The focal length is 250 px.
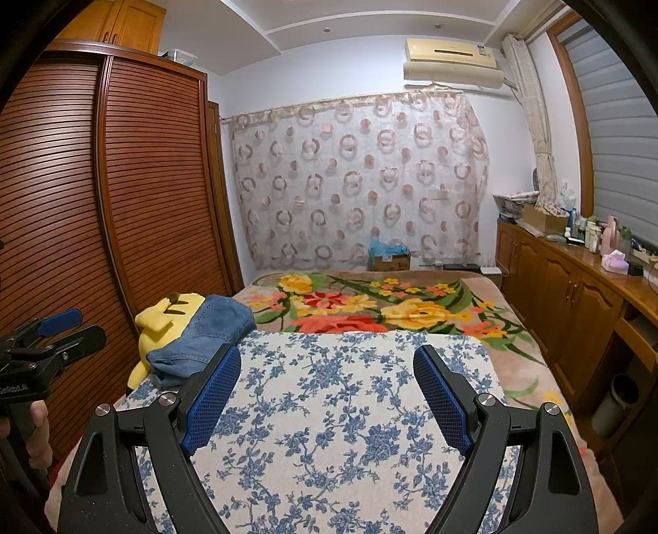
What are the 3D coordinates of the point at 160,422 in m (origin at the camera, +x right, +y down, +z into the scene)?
(-0.058, 0.050, 0.066)

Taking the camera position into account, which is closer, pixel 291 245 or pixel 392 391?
pixel 392 391

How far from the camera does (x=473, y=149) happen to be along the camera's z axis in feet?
5.286

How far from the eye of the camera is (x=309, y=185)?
201.4 cm

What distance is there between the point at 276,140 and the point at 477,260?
6.545ft

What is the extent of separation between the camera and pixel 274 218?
218.2cm

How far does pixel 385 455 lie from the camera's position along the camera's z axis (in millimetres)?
284

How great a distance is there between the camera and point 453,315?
101.2 cm

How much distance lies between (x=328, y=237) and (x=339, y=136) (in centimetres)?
85.3

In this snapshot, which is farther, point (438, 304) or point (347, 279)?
point (347, 279)

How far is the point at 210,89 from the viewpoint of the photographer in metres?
1.686

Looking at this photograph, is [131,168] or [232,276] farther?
[232,276]

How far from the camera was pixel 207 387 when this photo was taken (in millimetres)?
91

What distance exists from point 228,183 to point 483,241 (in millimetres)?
2329

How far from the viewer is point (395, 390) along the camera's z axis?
1.312 feet

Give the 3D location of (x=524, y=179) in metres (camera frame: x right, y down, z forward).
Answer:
(1.677, -0.856, 1.577)

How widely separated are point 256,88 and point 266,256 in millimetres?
1604

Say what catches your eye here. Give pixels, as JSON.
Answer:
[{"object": "jeans", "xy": [205, 333]}, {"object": "toy", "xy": [164, 321]}]
